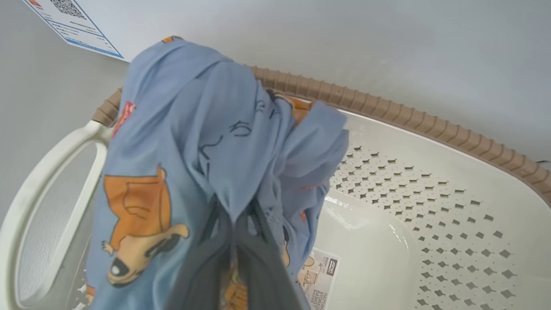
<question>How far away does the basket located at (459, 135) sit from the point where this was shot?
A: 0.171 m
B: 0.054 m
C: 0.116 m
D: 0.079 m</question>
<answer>A</answer>
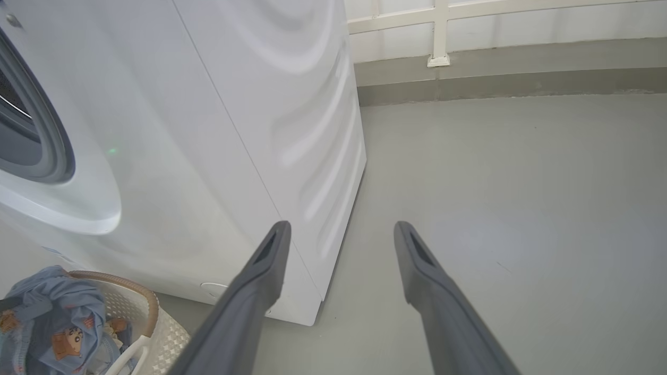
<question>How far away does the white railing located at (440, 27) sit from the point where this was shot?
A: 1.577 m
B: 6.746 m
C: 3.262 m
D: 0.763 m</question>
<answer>D</answer>
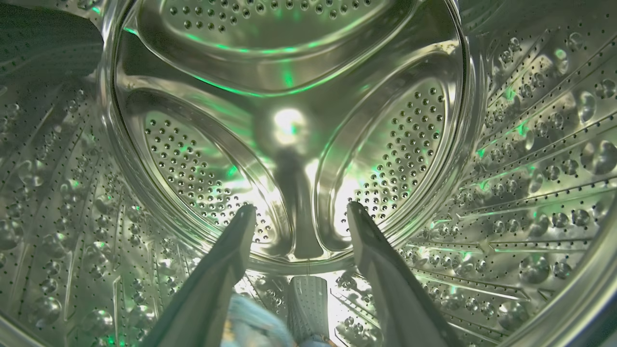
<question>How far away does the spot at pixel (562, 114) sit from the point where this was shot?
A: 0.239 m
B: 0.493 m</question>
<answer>A</answer>
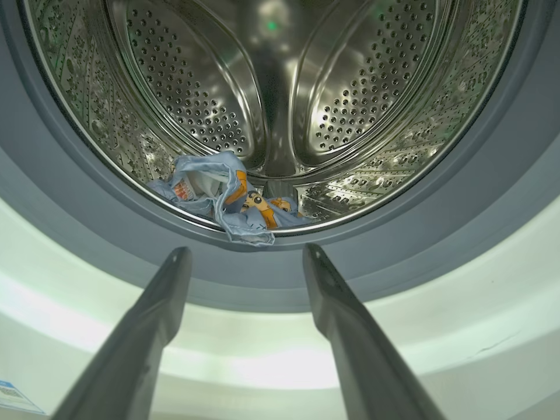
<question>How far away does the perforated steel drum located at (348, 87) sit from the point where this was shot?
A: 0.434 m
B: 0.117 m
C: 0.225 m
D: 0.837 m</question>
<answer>A</answer>
